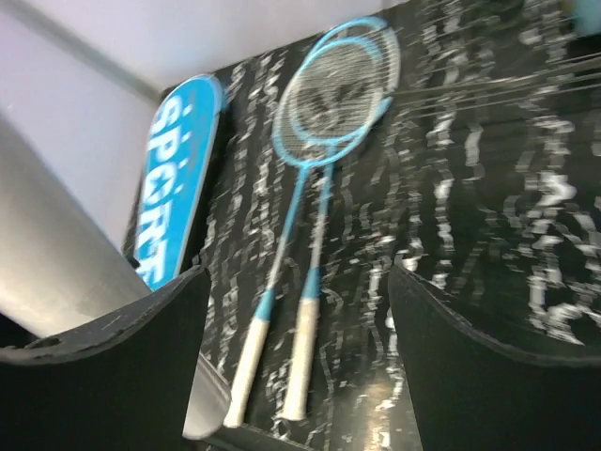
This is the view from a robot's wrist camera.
Along the camera's viewing axis, point (466,70) is 0.519 m out.
From the viewpoint of this photo, point (241,107) is 0.767 m away.
Measured from the camera, point (65,80) is 0.793 m away.
Along the camera's viewing axis, point (305,149) is 0.633 m out.
The estimated distance from point (562,105) to point (233,193) is 0.528 m.
